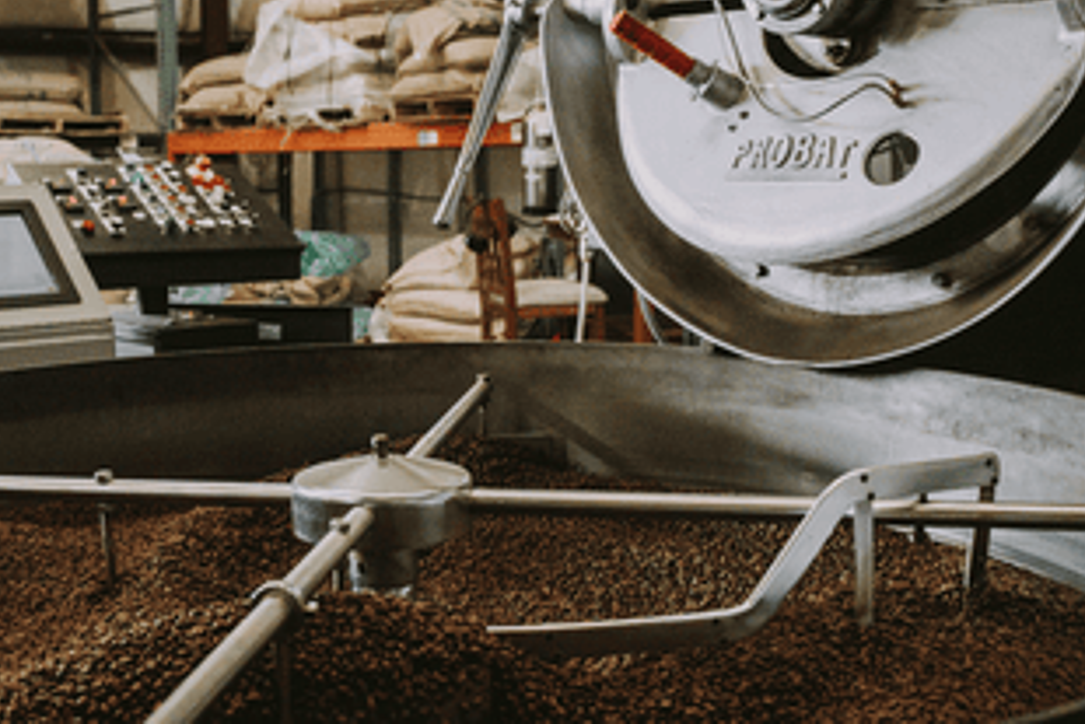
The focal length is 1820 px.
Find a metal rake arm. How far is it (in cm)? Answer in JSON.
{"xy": [775, 578], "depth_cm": 216.6}
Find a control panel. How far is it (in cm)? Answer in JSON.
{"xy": [169, 222], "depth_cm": 426.2}
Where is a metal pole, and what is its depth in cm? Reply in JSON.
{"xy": [799, 508], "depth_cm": 221.1}
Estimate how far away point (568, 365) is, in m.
2.849
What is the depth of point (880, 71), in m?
2.531
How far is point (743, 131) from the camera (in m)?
2.659
